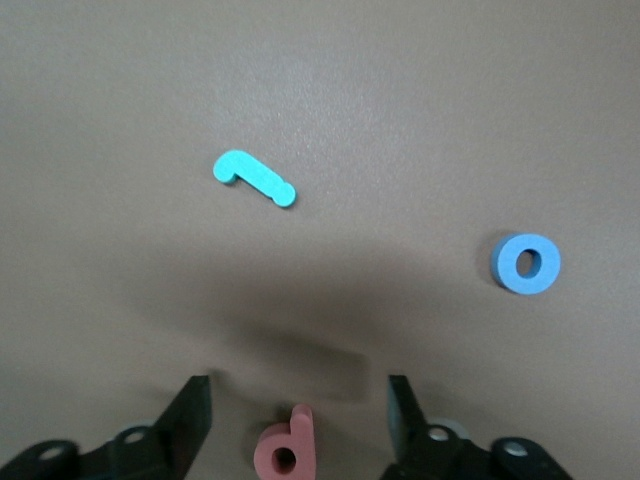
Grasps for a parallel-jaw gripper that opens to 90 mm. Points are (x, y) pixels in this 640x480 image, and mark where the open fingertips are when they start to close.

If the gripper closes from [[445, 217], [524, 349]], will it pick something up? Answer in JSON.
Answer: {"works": false, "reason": "slips"}

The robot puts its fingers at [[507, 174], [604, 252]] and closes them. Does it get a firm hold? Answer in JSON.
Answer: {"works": false, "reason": "misses"}

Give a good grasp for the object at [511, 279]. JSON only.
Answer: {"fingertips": [[504, 316], [535, 206]]}

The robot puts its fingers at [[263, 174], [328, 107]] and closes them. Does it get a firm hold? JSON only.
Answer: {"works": false, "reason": "finger_hits_object"}

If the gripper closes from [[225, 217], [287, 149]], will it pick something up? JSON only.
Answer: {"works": true}

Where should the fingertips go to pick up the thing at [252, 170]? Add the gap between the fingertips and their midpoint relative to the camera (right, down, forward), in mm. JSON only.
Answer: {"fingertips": [[243, 219], [276, 137]], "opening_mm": 35, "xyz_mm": [-25, -26, 155]}

